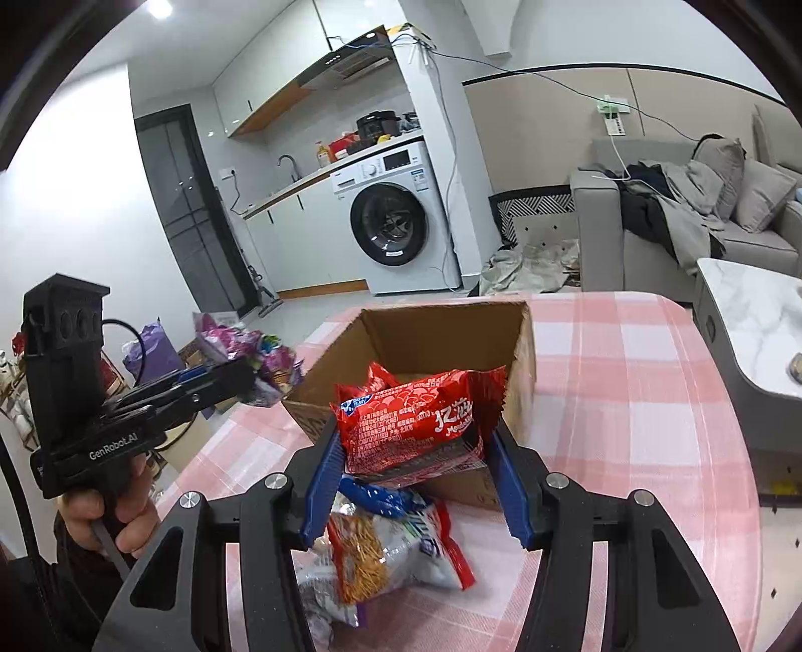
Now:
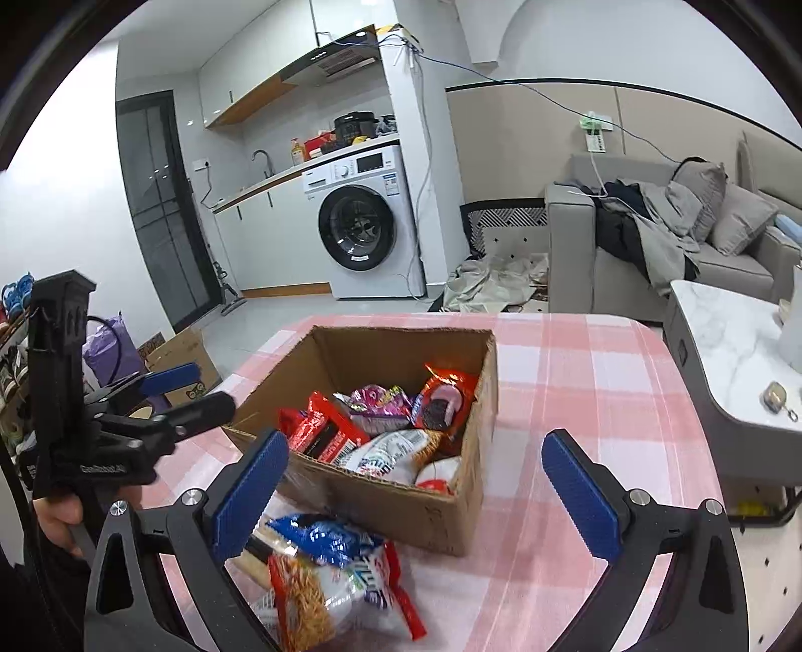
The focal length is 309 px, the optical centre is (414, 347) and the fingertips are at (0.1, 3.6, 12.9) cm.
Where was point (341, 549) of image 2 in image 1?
[397, 503]
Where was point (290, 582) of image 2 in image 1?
[348, 536]
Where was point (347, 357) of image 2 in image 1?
[394, 337]
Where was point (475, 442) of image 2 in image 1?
[517, 398]
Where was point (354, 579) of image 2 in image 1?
[410, 529]
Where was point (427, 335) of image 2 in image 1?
[467, 309]
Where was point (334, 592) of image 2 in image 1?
[391, 542]
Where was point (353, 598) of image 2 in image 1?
[409, 546]
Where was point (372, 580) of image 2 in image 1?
[426, 530]
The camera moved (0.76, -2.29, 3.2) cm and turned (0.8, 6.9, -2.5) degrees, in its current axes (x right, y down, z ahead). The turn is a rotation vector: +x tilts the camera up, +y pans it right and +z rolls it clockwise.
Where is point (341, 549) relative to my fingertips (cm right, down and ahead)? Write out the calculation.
In image 1: (397, 503)
Lens distortion: too large to triangulate
Depth ~ 18.6 cm
Right of the camera ~ -5.4 cm
Down from the camera ~ 14.9 cm
Offset = (right, down, depth) - fingertips = (-5.4, 14.9, 18.6) - (0.1, 3.6, 12.9) = (-5.5, 11.3, 5.7) cm
Is that point where the fingertips would close? no
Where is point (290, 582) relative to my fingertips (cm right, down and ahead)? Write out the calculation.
In image 1: (348, 536)
Lens distortion: too large to triangulate
Depth ~ 15.7 cm
Right of the camera ~ -8.8 cm
Down from the camera ~ 16.6 cm
Offset = (right, down, depth) - fingertips = (-8.8, 16.6, 15.7) - (0.1, 3.6, 12.9) = (-8.9, 13.0, 2.8) cm
Is that point where the fingertips would close? no
